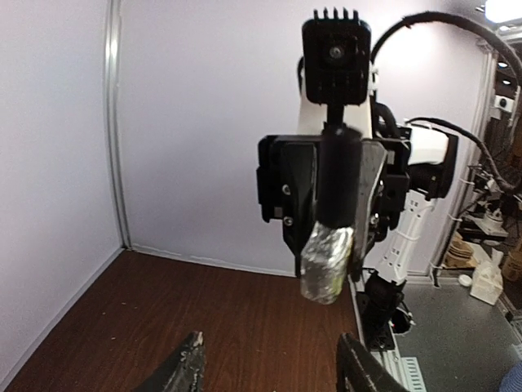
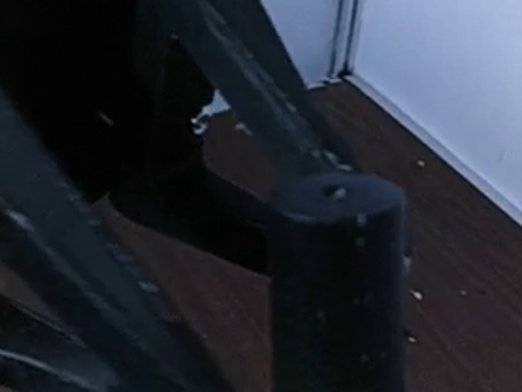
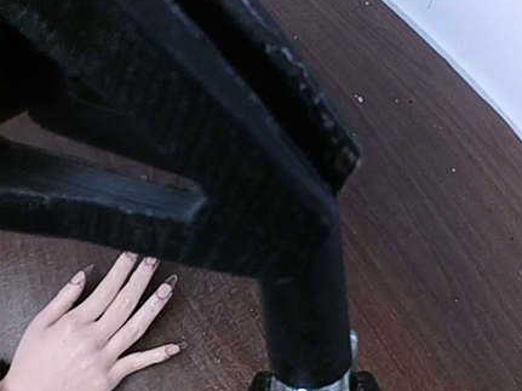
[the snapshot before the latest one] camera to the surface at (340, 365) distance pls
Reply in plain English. Its depth is about 66mm.
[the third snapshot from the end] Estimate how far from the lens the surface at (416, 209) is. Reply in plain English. I'd say 473mm.
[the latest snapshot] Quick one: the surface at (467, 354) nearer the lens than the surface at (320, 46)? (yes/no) yes
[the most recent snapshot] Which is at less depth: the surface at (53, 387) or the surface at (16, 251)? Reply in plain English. The surface at (53, 387), it seems.
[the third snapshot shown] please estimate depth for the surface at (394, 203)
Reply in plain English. Roughly 406mm from the viewpoint.
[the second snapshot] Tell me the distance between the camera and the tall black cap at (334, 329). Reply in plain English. The camera is 64mm from the tall black cap at (334, 329).
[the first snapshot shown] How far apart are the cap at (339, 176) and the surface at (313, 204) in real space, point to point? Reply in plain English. They're about 42mm apart.
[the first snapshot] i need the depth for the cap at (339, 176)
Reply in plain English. The camera is 90mm from the cap at (339, 176).
